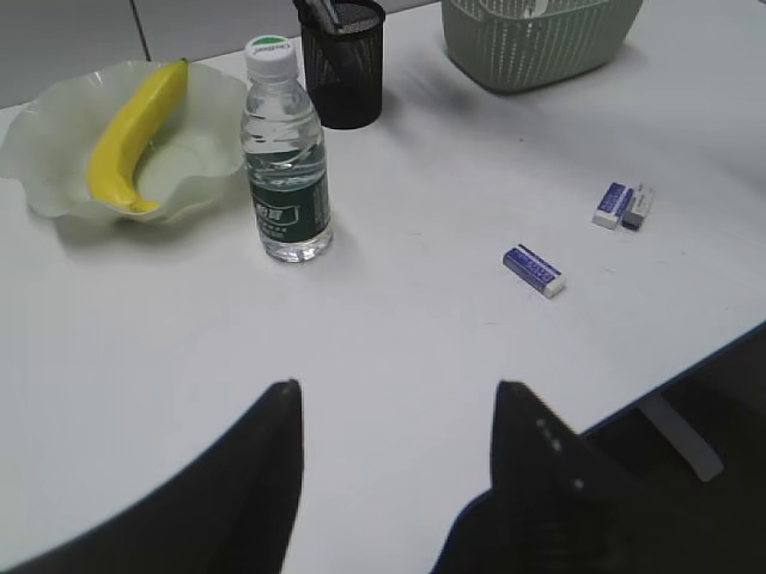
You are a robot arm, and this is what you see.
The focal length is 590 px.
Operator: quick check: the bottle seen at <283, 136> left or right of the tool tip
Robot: Easy: left.
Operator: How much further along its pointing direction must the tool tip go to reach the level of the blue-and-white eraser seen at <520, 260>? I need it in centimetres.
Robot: Roughly 33.9 centimetres ahead of the tips.
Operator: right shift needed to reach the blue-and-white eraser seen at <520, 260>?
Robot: yep
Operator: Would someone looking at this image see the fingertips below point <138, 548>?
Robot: Nope.
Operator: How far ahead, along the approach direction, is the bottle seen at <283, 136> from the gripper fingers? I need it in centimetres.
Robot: Roughly 29.8 centimetres ahead of the tips.
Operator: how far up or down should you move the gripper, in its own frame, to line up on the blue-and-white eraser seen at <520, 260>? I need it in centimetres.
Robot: It's 8.8 centimetres down in the gripper's frame.
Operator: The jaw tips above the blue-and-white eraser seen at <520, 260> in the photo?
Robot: Nope.
